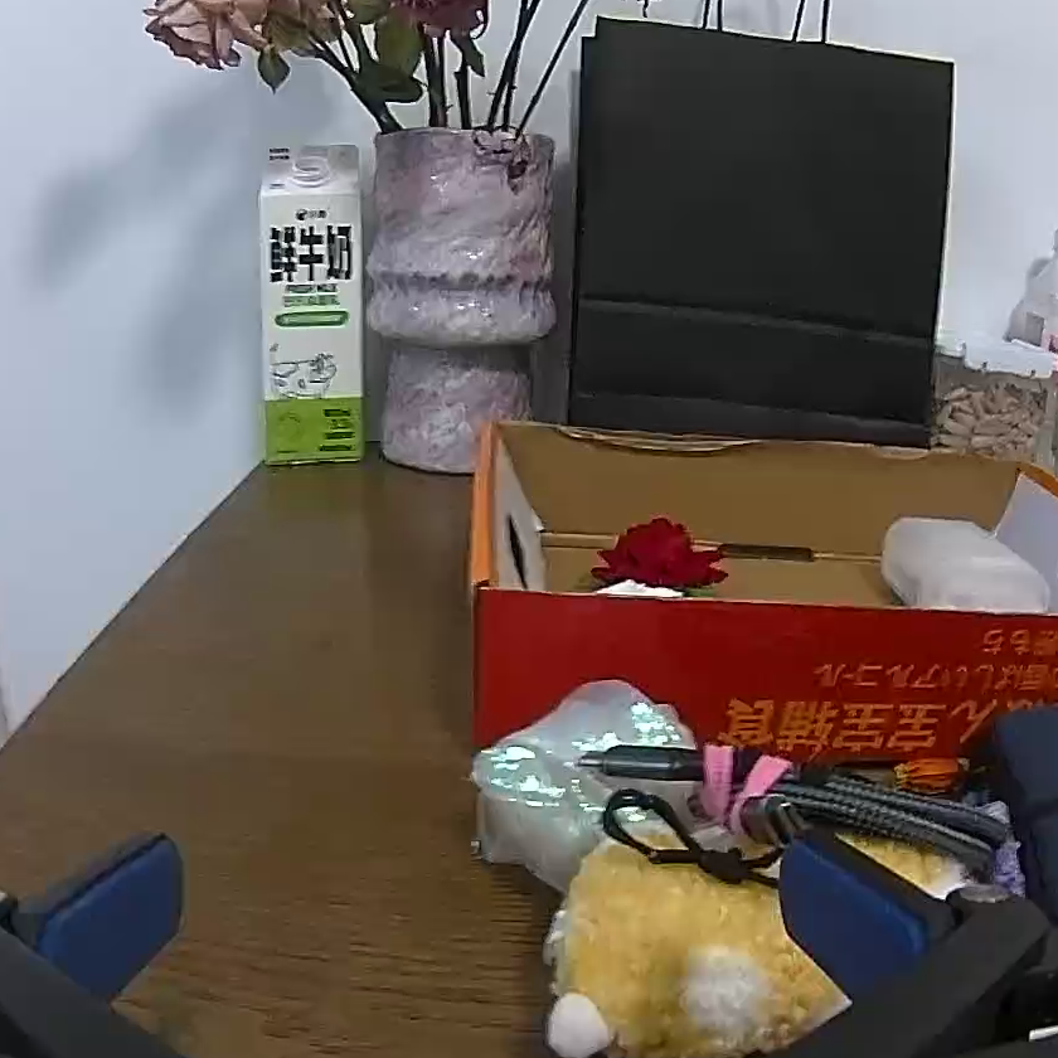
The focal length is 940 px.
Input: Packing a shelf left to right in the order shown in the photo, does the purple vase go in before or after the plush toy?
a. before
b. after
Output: a
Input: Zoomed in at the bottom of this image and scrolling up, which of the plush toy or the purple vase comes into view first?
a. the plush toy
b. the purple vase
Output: a
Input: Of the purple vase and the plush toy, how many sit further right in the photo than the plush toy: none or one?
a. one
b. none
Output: b
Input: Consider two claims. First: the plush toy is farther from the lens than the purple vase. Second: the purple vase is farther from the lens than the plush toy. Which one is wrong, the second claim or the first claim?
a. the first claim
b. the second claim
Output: a
